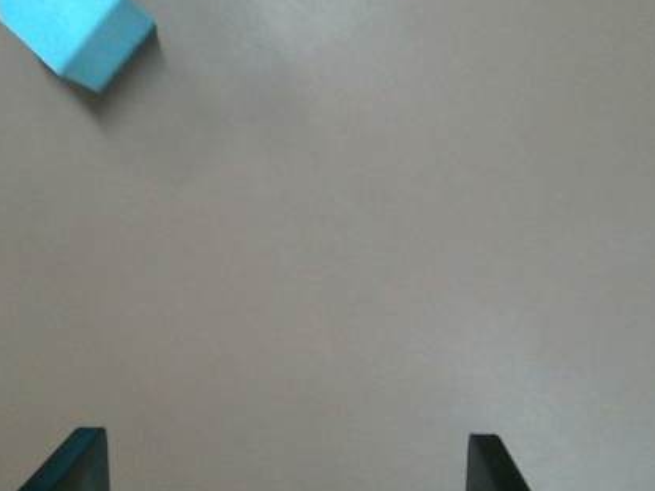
If I'm looking through this camera, how far away is the lone light blue block at pixel (67, 11)? Answer: Approx. 34.8cm
Distance of pixel (56, 157) from camera < 20cm? Answer: No
Given 20cm, is pixel (51, 101) nearer the camera than that? Answer: No
